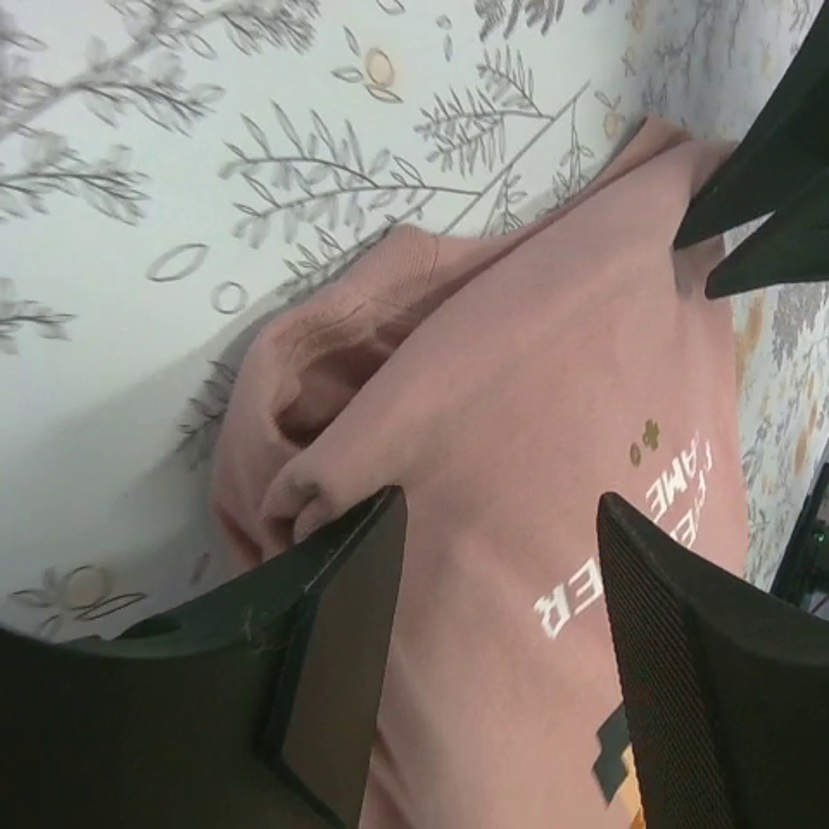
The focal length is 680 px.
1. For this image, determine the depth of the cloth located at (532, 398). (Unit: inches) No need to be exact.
7 inches, roughly.
